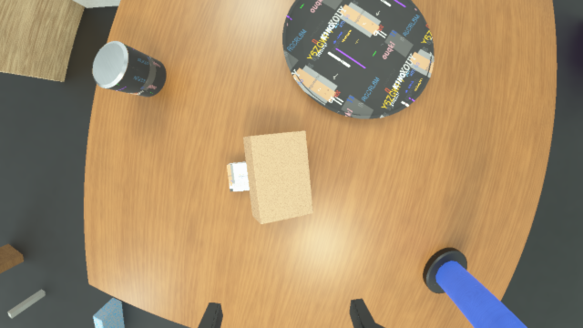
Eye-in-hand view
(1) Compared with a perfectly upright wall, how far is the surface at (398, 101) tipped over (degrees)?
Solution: around 63 deg
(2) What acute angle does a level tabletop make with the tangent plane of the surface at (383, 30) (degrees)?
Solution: around 0 deg
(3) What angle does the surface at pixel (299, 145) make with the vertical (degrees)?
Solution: around 66 deg
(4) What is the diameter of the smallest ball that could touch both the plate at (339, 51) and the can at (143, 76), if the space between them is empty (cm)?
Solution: around 19.7 cm
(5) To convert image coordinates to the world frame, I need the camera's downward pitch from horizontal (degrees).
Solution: around 83 deg
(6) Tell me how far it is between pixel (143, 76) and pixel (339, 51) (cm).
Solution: around 29.5 cm
